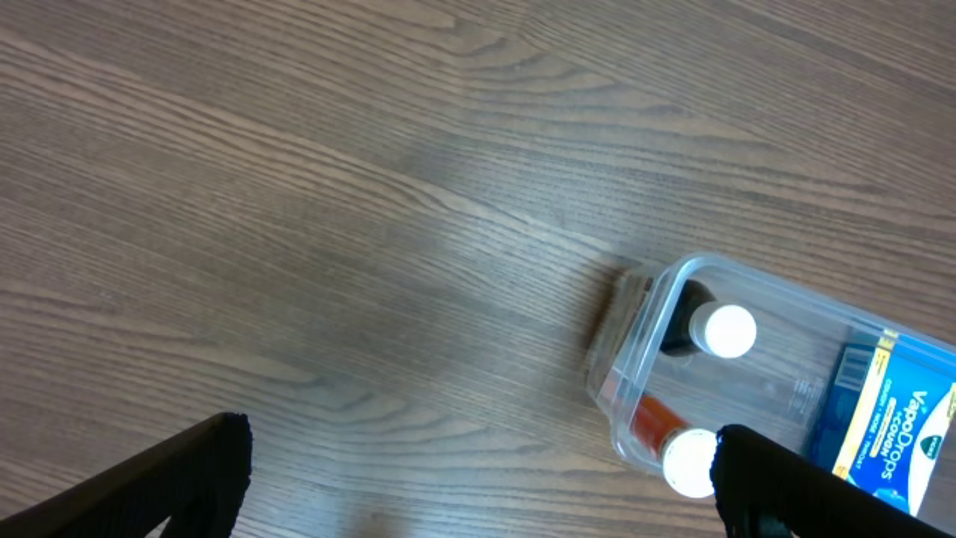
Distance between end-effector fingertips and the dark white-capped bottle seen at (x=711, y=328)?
21.0 cm
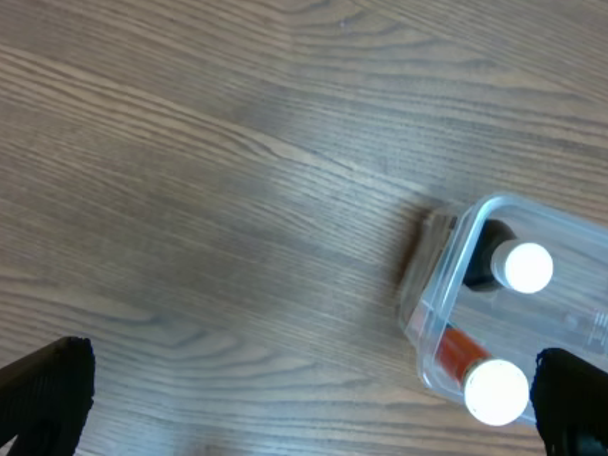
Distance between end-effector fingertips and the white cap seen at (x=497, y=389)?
18.9 cm
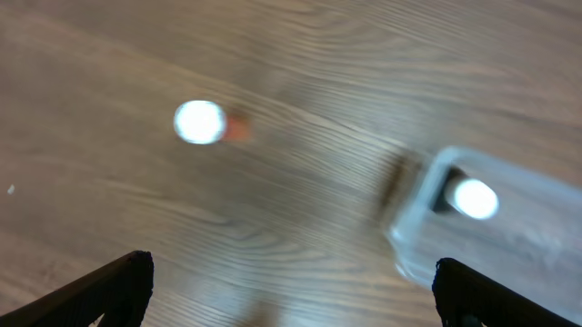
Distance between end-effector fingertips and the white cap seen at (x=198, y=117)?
17.1 cm
